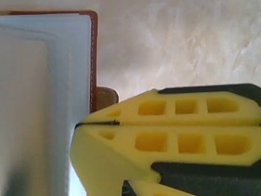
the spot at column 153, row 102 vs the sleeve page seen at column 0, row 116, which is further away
The spot at column 153, row 102
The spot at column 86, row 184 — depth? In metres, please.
Approx. 0.128m
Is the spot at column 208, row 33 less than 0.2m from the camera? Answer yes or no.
No
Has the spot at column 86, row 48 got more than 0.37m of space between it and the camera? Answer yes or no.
No
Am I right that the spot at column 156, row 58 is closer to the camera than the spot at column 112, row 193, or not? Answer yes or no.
No
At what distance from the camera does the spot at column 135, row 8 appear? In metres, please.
Approx. 0.219m
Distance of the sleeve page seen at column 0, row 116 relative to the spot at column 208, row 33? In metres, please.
Approx. 0.247m
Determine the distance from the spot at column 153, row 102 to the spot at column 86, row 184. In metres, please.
Approx. 0.039m
